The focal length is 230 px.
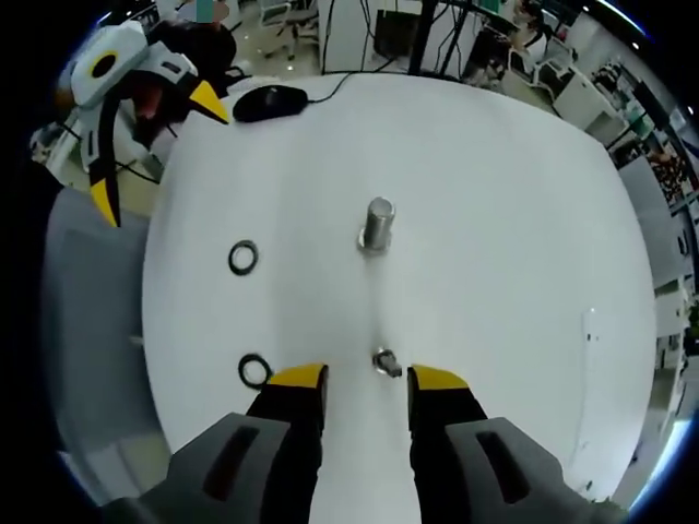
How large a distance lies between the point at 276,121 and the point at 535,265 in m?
0.380

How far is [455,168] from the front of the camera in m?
0.246

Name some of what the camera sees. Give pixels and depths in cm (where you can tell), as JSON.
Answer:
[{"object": "small bolt", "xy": [387, 362]}, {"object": "large bolt", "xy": [378, 224], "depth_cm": 15.9}]

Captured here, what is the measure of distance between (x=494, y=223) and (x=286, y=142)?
10.43 inches

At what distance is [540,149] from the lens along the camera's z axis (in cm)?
27.7

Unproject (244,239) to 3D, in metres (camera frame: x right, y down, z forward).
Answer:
(-0.114, -0.028, 0.213)

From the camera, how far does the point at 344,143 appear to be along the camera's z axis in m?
0.247

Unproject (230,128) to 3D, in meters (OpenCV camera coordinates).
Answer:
(-0.184, -0.201, 0.254)

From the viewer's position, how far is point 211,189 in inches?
8.94

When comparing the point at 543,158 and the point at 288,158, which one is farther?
the point at 543,158

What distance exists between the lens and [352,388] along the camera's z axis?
7.20 inches

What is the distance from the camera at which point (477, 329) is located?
199mm

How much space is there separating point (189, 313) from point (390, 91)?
404mm

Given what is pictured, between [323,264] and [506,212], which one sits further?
[506,212]

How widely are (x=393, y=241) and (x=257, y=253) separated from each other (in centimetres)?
13.2

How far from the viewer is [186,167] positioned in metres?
0.236

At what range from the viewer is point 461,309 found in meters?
0.204

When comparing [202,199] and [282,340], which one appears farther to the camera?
[202,199]
